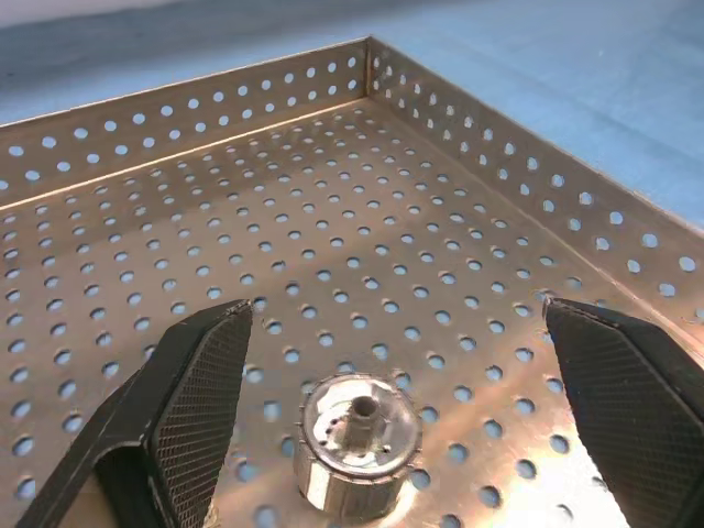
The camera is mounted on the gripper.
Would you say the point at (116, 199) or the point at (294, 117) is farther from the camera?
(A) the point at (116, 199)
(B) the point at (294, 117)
(B)
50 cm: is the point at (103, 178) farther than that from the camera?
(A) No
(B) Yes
(A)
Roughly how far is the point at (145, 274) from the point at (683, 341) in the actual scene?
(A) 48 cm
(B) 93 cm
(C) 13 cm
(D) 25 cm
(D)
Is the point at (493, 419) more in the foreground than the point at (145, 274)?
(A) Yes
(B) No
(A)
